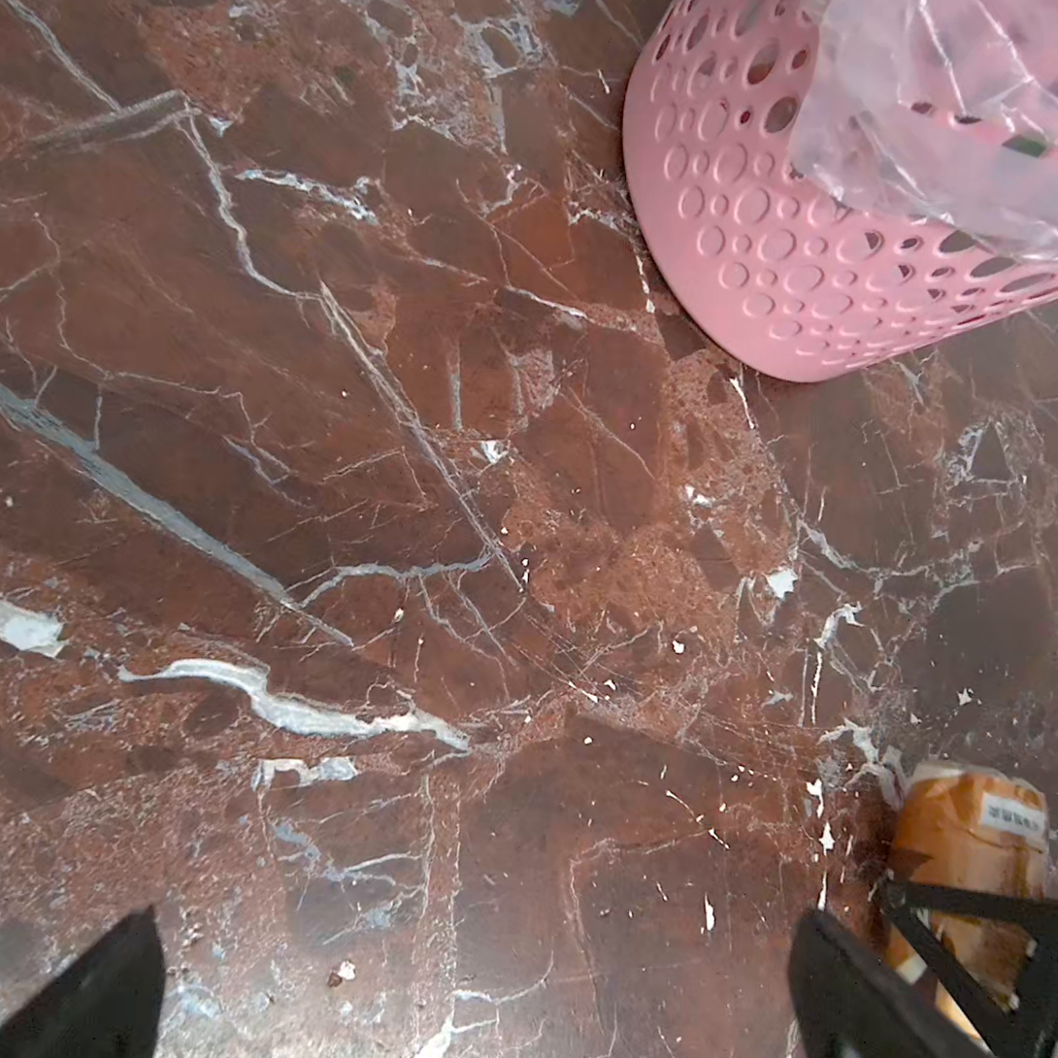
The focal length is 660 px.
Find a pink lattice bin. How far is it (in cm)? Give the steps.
Pixel: (818, 284)
Endpoints: (639, 60), (934, 341)
Size in the image = √((934 - 639)² + (341 - 60)²) = 407 px
Real size ≈ 18.2 cm
Distance = focal length · real size / size in the image = 660 · 18.2 / 407 = 29.5 cm
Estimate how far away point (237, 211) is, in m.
0.25
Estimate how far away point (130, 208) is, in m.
0.23
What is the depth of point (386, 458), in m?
0.26
